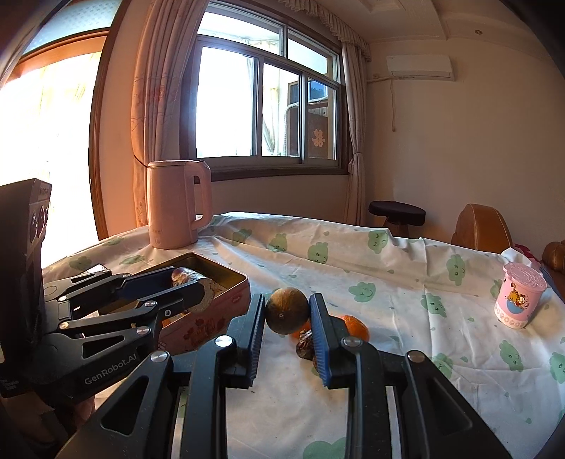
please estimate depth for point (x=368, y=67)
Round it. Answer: 189 centimeters
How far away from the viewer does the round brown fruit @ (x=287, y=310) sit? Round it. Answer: 11 centimeters
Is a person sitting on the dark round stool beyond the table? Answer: No
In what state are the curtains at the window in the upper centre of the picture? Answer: Drawn open to the sides
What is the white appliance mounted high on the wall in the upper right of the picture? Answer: An air conditioner
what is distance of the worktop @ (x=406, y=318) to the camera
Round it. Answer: 26 centimeters
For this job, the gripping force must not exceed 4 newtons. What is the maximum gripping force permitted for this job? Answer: The maximum permitted gripping force is 4 newtons.
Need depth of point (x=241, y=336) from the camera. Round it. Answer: 8 centimeters
